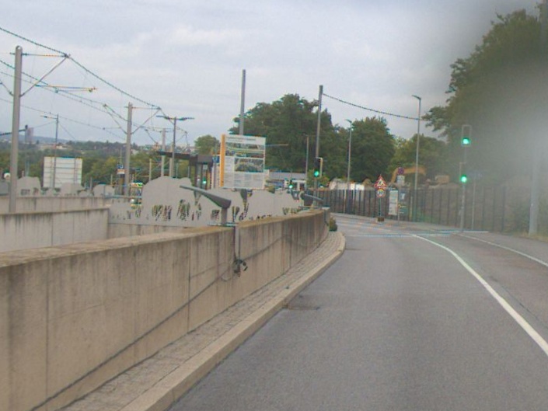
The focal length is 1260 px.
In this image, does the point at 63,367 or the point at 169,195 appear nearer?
the point at 63,367

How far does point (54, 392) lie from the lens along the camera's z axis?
8078 mm

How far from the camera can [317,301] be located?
18.9 meters

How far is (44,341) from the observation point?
25.7ft

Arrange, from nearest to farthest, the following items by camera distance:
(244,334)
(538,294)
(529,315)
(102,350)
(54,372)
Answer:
1. (54,372)
2. (102,350)
3. (244,334)
4. (529,315)
5. (538,294)

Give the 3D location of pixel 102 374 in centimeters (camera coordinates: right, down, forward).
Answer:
(-121, 116, 927)

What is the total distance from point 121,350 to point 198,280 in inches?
142

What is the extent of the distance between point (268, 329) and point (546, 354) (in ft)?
11.3

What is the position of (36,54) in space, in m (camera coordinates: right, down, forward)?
(-10.18, -6.24, 56.17)

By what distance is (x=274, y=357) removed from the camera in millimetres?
12094

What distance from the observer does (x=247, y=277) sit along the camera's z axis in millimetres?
17622

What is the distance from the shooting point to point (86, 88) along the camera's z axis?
56.2 m

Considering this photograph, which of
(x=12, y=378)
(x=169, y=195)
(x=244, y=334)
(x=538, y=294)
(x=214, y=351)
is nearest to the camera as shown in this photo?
(x=12, y=378)

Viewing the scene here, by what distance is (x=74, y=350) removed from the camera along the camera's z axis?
8.51 metres

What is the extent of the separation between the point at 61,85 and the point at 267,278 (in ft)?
124

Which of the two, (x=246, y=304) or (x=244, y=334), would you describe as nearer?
(x=244, y=334)

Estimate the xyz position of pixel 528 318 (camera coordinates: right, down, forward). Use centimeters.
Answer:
(326, 140, 1593)

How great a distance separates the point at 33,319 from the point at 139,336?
2891 mm

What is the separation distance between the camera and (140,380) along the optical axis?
9.57 metres

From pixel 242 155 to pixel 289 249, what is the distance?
51.9m

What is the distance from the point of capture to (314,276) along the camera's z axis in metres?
23.8

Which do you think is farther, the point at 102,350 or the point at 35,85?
the point at 35,85

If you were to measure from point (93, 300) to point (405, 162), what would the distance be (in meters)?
64.8
